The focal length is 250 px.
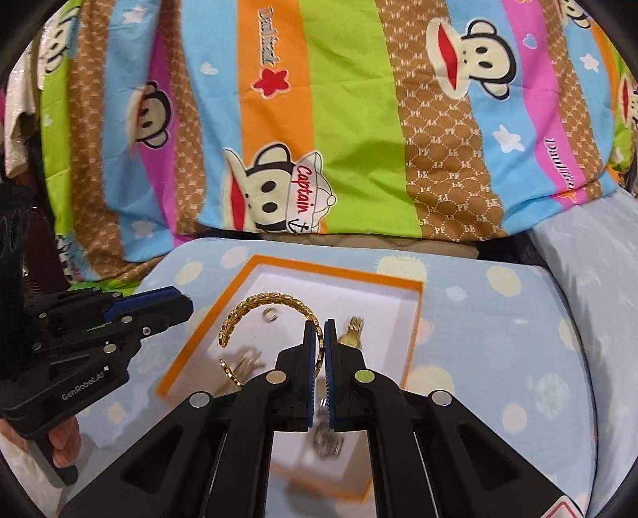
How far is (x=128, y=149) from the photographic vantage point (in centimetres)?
37.5

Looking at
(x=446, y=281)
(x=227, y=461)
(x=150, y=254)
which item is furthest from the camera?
(x=150, y=254)

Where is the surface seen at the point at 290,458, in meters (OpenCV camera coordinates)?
(-0.025, 0.155, 0.155)

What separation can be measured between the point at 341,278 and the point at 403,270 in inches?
3.06

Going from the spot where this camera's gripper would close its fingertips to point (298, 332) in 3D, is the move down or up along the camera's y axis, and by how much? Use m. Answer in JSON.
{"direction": "down", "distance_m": 0.029}

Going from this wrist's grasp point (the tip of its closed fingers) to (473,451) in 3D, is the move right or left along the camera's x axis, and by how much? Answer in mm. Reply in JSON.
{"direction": "right", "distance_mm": 42}

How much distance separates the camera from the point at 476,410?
0.503 feet

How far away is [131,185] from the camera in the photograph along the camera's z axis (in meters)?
0.428

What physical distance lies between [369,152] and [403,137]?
0.202ft

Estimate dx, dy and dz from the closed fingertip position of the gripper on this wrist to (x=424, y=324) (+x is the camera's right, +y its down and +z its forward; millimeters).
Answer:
(103, 20, 100)

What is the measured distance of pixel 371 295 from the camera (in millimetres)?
267

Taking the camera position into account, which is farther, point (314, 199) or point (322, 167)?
point (314, 199)

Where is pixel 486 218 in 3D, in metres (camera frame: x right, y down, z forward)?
(0.236, -0.070, 0.290)

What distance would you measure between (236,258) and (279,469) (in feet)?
0.946

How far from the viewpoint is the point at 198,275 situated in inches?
13.52

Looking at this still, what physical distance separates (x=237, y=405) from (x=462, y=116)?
47.0 cm

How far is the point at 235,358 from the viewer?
0.770 ft

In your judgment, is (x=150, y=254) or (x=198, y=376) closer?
(x=198, y=376)

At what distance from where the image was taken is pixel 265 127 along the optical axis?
0.373 metres

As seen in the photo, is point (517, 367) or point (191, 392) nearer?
point (517, 367)

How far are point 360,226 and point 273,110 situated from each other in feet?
0.843

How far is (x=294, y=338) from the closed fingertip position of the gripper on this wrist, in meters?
0.123

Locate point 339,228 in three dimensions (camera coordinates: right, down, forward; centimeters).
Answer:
(3.1, -6.4, 39.3)

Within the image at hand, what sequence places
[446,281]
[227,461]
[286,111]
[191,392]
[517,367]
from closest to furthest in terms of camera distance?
[227,461]
[517,367]
[191,392]
[446,281]
[286,111]

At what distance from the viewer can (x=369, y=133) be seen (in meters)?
0.343

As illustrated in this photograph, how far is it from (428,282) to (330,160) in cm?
24.6

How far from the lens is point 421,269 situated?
283mm
